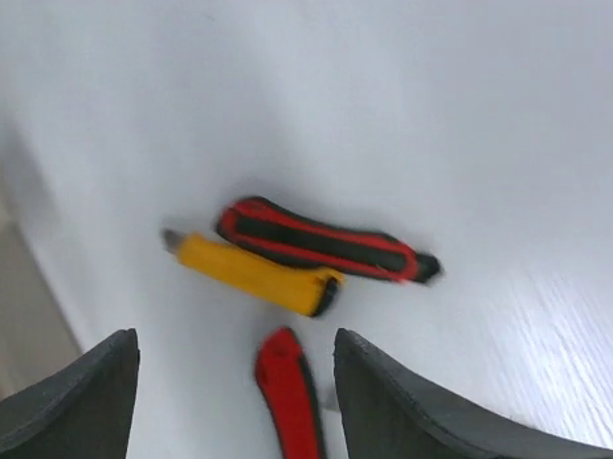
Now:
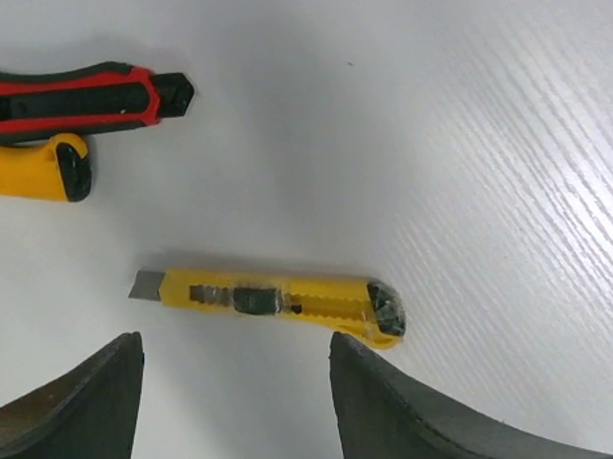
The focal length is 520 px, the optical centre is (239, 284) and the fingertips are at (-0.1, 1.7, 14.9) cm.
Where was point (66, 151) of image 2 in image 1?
[329, 282]
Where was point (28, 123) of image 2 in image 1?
[297, 251]
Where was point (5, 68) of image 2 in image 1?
[291, 208]
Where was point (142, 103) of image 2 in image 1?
[397, 267]
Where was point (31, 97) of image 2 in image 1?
[308, 234]
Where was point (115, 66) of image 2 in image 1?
[387, 237]
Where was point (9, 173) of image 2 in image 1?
[268, 281]
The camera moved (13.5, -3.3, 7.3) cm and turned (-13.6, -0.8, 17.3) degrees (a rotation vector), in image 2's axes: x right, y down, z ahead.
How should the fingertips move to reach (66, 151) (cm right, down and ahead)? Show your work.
Same point in image 1: (329, 282)
Lens distortion: small
Without the rotation = (329, 282) rotated by (13.6, 0.8, -17.3) degrees = (316, 128)
Parallax in x = 316 - 66 = 250 px
Pixels from centre = 316 - 239 = 77 px
Depth = (focal length × move right - pixels from centre × move ahead) / parallax = (520 × 13.5 - 77 × 7.3) / 250 = (7020 - 562.1) / 250 = 6457.9 / 250 = 25.8 cm
Right of the camera = (x - centre x) × depth / focal length = (66 - 239) × 25.8 / 520 = -8.6 cm
Down from the camera = (y - centre y) × depth / focal length = (151 - 284) × 25.8 / 520 = -6.6 cm
Offset = (right, down, depth) - fingertips = (-8.6, -6.6, 25.8) - (-0.1, 1.7, 14.9) = (-8.5, -8.3, 10.9) cm
Would the fingertips close on that exact spot? no
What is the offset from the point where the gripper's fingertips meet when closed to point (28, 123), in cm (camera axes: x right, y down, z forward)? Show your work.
Same point in image 1: (297, 251)
Lens distortion: small
Without the rotation = (297, 251) rotated by (13.6, 0.8, -17.3) degrees = (275, 106)
Parallax in x = 275 - 28 = 247 px
Pixels from centre = 275 - 239 = 36 px
Depth = (focal length × move right - pixels from centre × move ahead) / parallax = (520 × 13.5 - 36 × 7.3) / 247 = (7020 - 262.8) / 247 = 6757.2 / 247 = 27.4 cm
Right of the camera = (x - centre x) × depth / focal length = (28 - 239) × 27.4 / 520 = -11.1 cm
Down from the camera = (y - centre y) × depth / focal length = (123 - 284) × 27.4 / 520 = -8.5 cm
Offset = (right, down, depth) - fingertips = (-11.1, -8.5, 27.4) - (-0.1, 1.7, 14.9) = (-11.0, -10.2, 12.5) cm
Would the fingertips close on that exact spot? no
